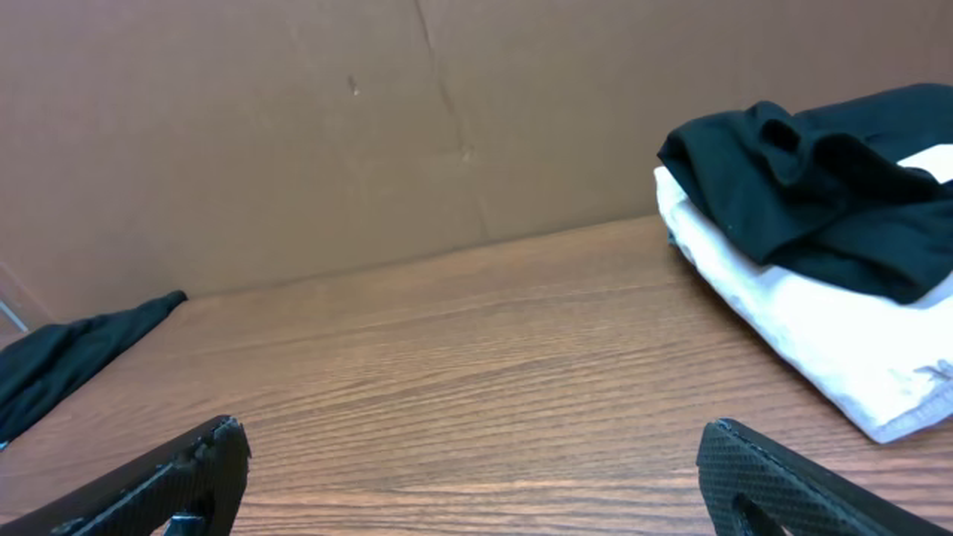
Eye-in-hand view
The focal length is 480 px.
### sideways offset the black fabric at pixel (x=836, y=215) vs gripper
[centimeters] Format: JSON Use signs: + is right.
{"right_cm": 22.8}

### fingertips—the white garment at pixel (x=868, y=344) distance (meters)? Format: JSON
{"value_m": 0.285}

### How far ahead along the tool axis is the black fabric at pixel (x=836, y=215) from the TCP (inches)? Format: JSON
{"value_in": 8.6}

